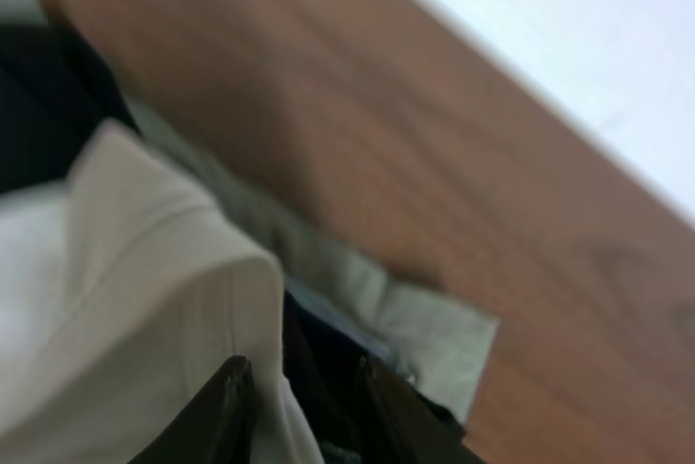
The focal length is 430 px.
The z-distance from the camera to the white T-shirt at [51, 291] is 14.7cm.
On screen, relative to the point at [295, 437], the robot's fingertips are higher.
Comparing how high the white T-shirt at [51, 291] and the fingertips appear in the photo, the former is higher.
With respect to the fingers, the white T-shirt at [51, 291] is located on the left.
